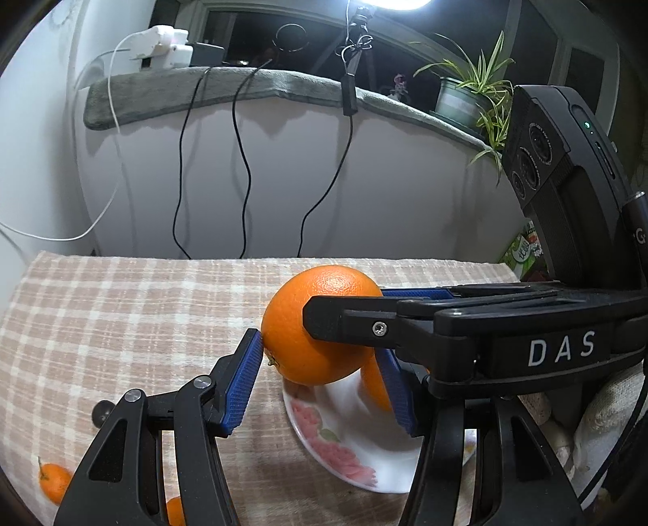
The camera sees the surface at column 399, row 182 at a depth of 45 cm.
Of the surface at column 425, row 393 and the surface at column 349, row 63, the one in front from the camera's view is the surface at column 425, row 393.
Looking at the surface at column 261, row 67 and the surface at column 207, row 347, the camera sits closer to the surface at column 207, row 347.
Looking at the surface at column 460, row 437 and the surface at column 451, row 213, the camera sits closer to the surface at column 460, row 437.
Between the surface at column 261, row 67 and the surface at column 399, row 182, the distance is 32 cm.
A string stretched from the surface at column 349, row 63 to the surface at column 425, row 393 would measure 42 cm.
The distance of the surface at column 451, row 213 from the surface at column 207, row 347 is about 58 cm.
